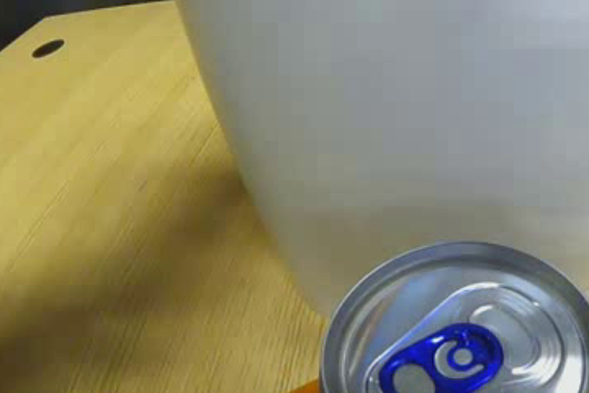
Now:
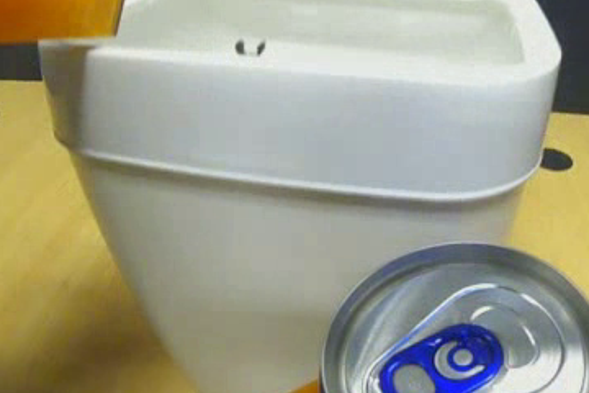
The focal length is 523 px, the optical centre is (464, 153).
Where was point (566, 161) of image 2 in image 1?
out of view
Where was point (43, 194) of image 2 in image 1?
[120, 104]
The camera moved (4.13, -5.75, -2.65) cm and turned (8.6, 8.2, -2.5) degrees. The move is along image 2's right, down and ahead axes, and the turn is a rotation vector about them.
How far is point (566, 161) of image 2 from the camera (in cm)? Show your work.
In image 1: out of view, so can't triangulate
Depth ≈ 59.6 cm
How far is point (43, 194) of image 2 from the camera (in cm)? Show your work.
In image 1: (120, 104)
Lens distortion: too large to triangulate
Depth ≈ 42.2 cm
